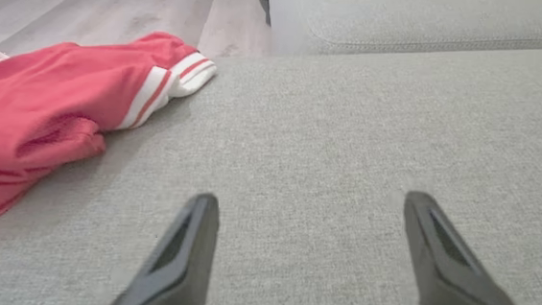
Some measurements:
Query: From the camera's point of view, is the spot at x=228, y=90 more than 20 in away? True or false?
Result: false
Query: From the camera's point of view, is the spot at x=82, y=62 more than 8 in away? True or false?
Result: true
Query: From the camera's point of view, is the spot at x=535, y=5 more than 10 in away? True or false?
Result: true
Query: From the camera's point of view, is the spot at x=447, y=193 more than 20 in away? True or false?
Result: false
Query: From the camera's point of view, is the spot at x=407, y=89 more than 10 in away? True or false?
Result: true
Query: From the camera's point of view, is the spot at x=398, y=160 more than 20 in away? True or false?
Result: false
